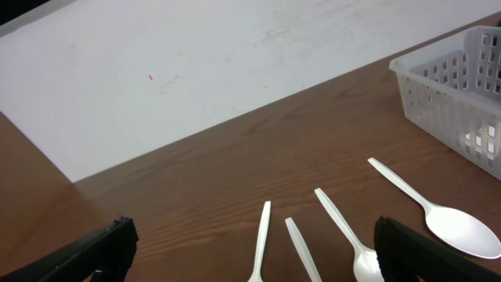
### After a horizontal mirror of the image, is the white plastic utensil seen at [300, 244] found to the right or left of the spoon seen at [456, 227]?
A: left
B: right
B

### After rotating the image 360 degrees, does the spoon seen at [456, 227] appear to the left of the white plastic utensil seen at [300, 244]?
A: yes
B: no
B

